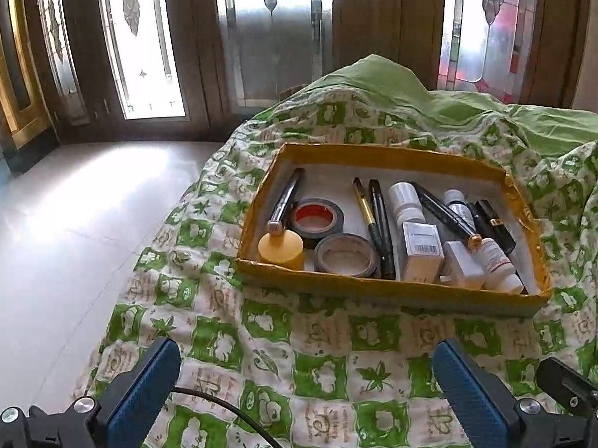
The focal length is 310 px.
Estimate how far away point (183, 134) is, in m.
1.542
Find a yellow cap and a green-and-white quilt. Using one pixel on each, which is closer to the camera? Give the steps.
Yellow cap: at (276, 249), depth ≈ 26.5 cm
Green-and-white quilt: at (335, 376), depth ≈ 22.4 cm
Compare the depths: 22.4 < 26.5
Answer: green-and-white quilt
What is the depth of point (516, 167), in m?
0.362
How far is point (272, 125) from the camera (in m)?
0.455
